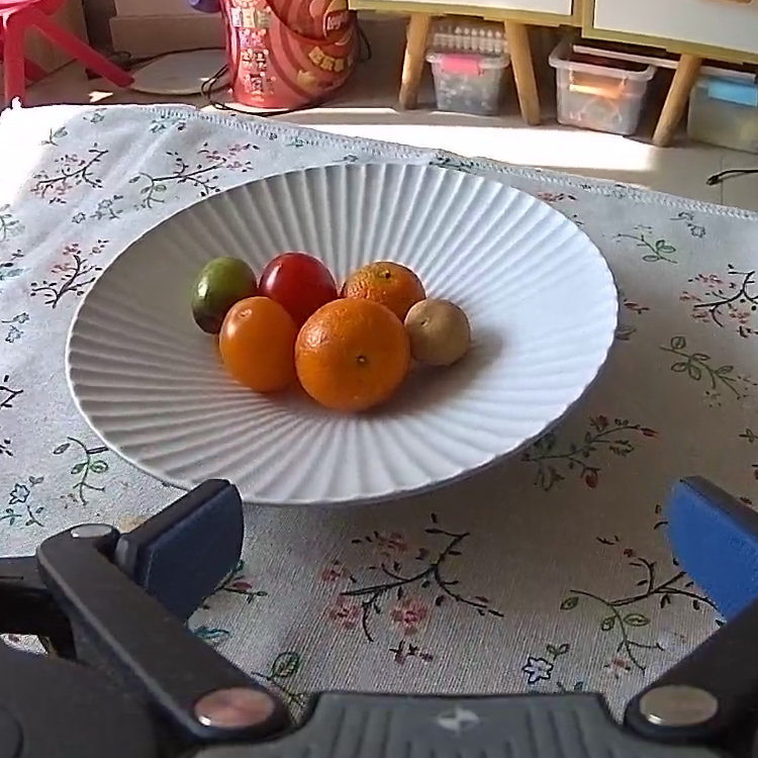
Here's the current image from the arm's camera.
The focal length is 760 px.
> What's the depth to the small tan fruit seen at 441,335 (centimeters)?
27.4cm.
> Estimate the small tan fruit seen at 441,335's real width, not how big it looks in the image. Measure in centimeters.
2.3cm.
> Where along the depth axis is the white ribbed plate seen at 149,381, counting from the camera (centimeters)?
25.9cm.
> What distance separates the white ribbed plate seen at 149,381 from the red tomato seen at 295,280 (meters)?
0.070m.
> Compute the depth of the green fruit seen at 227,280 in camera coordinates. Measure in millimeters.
289mm.
